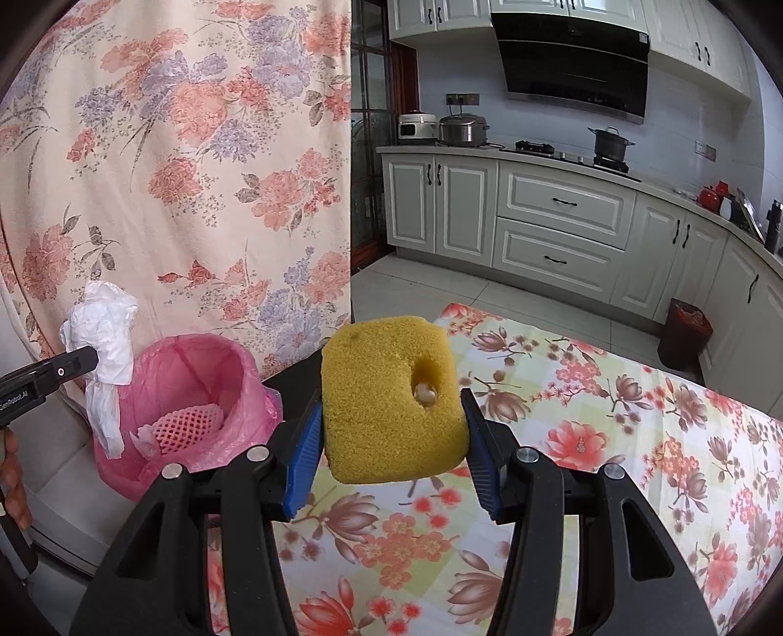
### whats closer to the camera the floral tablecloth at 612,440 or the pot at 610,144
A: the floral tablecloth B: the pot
A

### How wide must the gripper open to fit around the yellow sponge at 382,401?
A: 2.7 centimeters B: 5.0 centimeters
B

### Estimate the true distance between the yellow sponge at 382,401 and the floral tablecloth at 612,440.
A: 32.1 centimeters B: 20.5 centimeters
A

